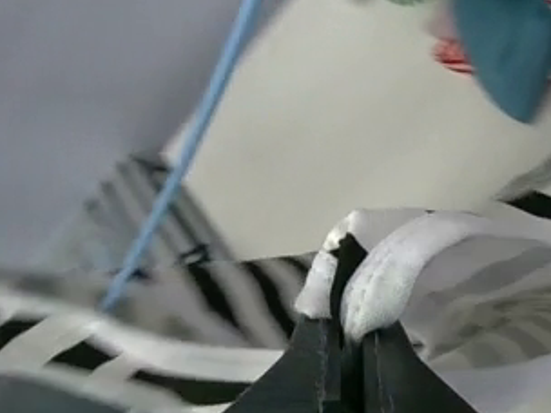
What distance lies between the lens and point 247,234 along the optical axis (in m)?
0.696

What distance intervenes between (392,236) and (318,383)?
43 mm

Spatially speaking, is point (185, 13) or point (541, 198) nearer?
point (541, 198)

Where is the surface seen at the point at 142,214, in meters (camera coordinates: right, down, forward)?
(-0.144, 0.009, 0.804)

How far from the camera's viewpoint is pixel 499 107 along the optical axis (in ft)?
1.791

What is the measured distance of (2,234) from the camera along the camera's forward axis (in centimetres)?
85.0

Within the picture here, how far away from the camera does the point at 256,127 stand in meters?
0.742

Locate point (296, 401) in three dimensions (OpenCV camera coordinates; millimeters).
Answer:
(3, 25, 89)

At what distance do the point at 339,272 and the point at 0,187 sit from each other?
0.748 meters

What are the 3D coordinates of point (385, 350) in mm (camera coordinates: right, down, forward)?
(17, 22, 108)

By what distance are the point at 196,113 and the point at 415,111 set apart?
32.7 centimetres

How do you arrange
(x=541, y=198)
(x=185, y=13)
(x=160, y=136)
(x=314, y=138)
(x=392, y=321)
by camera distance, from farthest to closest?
(x=160, y=136) > (x=185, y=13) > (x=314, y=138) > (x=541, y=198) > (x=392, y=321)

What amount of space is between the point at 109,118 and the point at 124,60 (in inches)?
2.81

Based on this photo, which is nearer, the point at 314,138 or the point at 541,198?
the point at 541,198

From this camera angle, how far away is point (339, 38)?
28.01 inches

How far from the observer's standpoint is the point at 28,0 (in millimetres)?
706

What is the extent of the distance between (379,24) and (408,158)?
15.7 cm

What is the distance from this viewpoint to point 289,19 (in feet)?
2.535

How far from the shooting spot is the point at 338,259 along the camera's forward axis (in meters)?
0.133

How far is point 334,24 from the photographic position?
725mm

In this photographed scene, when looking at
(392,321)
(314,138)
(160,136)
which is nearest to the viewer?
(392,321)

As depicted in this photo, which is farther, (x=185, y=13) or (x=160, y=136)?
(x=160, y=136)

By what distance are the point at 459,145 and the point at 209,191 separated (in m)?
0.285
